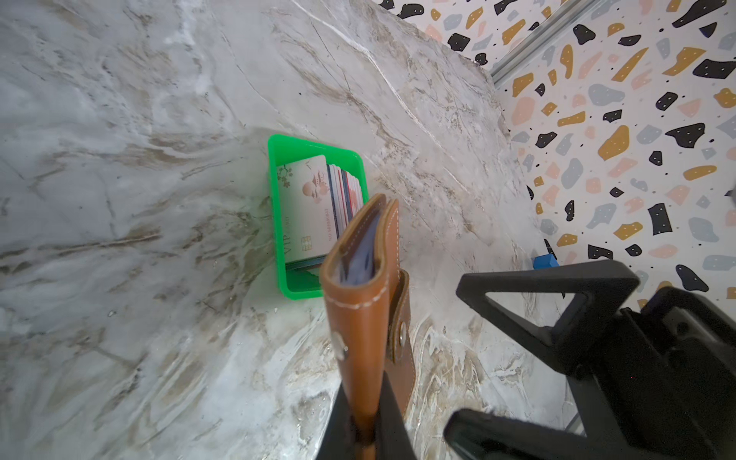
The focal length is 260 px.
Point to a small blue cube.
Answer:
[545,263]

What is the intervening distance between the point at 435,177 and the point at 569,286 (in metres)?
0.292

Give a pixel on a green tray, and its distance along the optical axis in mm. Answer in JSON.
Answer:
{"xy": [279, 222], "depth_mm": 201}

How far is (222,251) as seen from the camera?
0.210 m

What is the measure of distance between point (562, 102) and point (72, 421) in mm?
857

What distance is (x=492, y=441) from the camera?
0.269 ft

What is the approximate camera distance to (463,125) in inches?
19.54

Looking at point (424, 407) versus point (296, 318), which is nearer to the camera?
point (296, 318)

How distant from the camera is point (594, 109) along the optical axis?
1.802 ft

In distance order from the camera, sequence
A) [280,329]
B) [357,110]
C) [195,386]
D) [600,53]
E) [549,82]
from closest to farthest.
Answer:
[195,386], [280,329], [357,110], [600,53], [549,82]

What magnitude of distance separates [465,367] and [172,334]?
0.317m

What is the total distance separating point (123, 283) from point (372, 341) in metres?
0.197

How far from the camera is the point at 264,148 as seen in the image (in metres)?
0.254

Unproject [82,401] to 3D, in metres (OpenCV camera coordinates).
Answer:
(-0.164, 0.086, 0.150)

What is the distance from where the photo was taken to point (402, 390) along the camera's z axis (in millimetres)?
127

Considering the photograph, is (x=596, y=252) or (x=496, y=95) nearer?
(x=596, y=252)

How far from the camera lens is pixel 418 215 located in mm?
355

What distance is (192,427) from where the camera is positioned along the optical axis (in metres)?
0.173

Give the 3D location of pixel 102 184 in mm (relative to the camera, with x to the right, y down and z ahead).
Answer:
(-182, -38, 180)

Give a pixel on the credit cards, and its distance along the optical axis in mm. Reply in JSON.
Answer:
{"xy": [314, 203], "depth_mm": 227}
